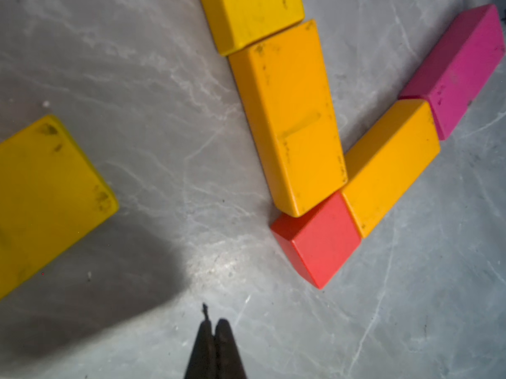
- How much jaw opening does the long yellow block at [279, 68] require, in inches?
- About 1.2 inches.
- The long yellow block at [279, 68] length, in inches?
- It's about 2.4 inches long.
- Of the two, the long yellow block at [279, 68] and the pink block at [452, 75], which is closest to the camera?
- The long yellow block is in front.
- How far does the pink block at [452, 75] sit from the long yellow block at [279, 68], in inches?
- approx 4.1 inches
